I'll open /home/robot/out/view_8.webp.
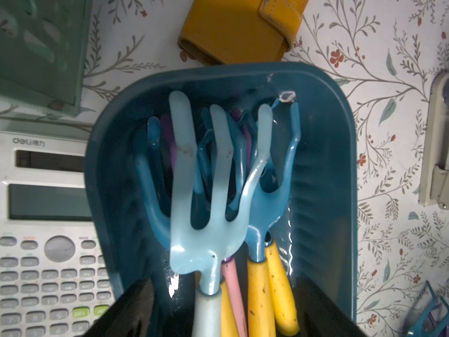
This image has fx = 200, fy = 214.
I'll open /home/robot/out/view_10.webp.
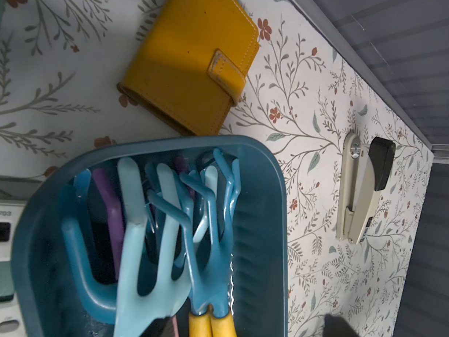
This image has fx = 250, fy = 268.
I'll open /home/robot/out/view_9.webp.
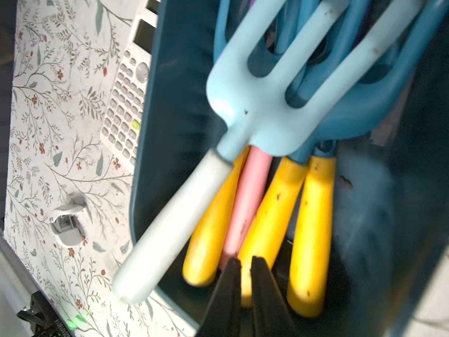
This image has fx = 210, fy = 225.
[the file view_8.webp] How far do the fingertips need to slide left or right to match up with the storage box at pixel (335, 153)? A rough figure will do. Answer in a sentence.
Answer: The lateral shift required before the jaws line up with the storage box at pixel (335, 153) is 3 inches right.
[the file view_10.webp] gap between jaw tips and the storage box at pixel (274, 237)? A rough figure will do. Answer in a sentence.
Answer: The straight-line distance between the gripper tips and the storage box at pixel (274, 237) is 5 inches.
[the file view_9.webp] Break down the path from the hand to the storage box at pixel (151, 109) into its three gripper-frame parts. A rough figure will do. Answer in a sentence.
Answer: Expressed in the hand's own frame, the displacement to the storage box at pixel (151, 109) is 3 inches left, 2 inches up and 3 inches forward.
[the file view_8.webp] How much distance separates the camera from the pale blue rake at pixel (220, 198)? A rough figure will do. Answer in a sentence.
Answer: The distance between the lens and the pale blue rake at pixel (220, 198) is 5 inches.
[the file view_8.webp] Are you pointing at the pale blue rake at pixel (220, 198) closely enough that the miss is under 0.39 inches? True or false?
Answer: False.
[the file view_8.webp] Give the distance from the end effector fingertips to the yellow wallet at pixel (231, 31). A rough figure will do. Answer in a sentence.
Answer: The Euclidean distance from the gripper fingertips to the yellow wallet at pixel (231, 31) is 6 inches.
